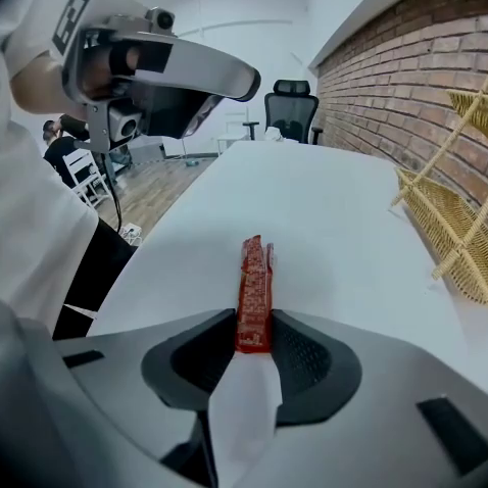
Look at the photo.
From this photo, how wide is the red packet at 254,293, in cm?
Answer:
Best guess: 2.4 cm.
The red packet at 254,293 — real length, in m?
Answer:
close to 0.092 m
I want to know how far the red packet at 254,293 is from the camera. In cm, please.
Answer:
Depth: 11.0 cm.
